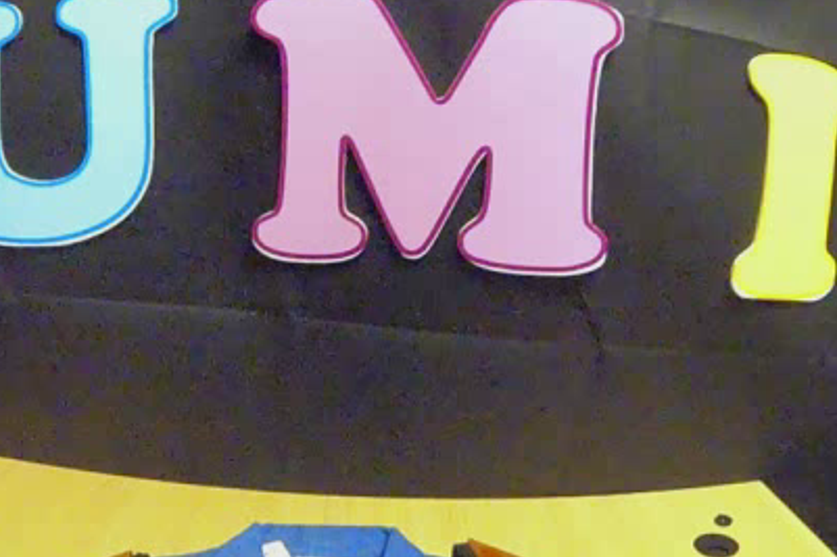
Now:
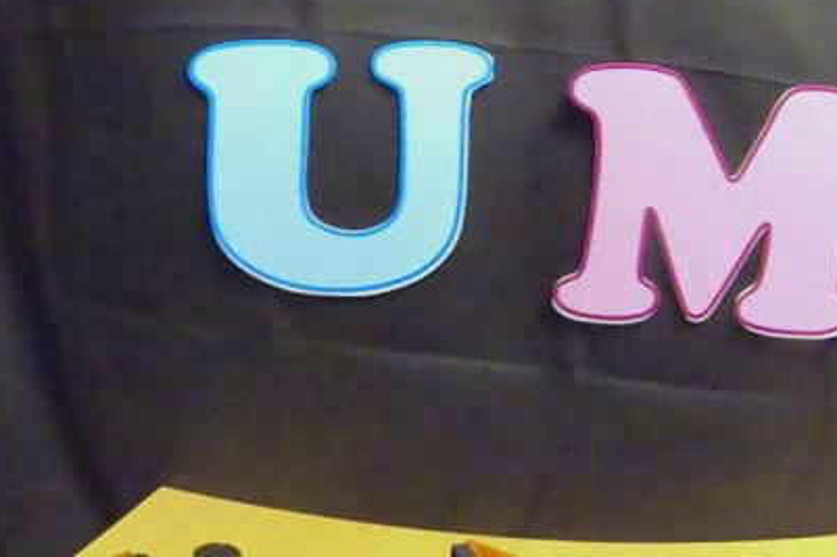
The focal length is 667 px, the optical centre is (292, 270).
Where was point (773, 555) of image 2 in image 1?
[556, 516]
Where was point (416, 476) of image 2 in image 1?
[152, 428]
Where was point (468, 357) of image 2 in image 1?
[183, 304]
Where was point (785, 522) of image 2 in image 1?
[563, 479]
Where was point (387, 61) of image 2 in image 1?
[70, 9]
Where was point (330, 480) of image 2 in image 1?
[71, 435]
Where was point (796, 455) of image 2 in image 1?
[567, 403]
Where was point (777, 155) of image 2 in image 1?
[494, 71]
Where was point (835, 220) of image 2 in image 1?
[574, 141]
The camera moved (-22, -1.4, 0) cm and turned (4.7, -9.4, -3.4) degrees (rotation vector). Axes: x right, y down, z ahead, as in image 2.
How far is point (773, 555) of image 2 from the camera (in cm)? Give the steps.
Same point in image 1: (556, 516)
Lens distortion: too large to triangulate
Depth ≈ 60.2 cm
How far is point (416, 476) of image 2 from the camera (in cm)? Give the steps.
Same point in image 1: (152, 428)
Lens distortion: too large to triangulate
Depth ≈ 79.5 cm
